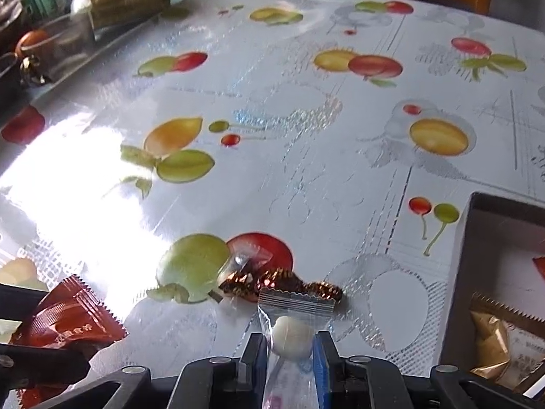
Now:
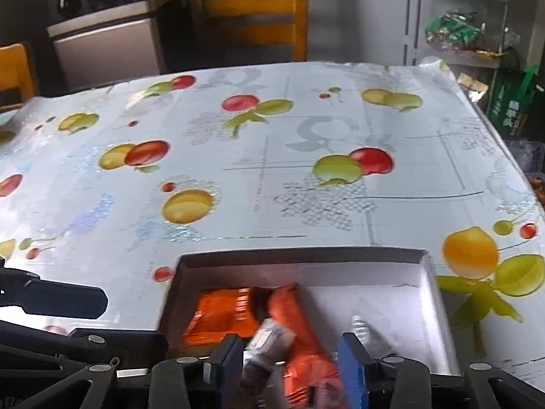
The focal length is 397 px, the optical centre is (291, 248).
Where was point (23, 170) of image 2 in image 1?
[208, 49]
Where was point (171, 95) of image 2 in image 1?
[389, 16]
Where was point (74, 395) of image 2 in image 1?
on the gripper
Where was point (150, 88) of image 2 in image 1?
[361, 4]
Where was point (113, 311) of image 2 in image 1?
[357, 234]
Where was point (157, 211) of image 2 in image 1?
[403, 132]
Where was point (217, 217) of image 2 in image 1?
[476, 160]
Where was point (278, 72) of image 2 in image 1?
[501, 28]
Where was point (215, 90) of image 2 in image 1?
[439, 26]
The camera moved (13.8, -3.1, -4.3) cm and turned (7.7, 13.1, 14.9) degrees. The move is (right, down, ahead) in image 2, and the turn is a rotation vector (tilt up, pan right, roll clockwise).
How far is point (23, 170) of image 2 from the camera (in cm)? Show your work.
Same point in image 1: (208, 49)
Lens distortion: too large to triangulate
Depth ≈ 49.4 cm
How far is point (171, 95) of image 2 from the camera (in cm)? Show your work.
Same point in image 1: (389, 16)
Lens distortion: too large to triangulate
Depth ≈ 60.0 cm
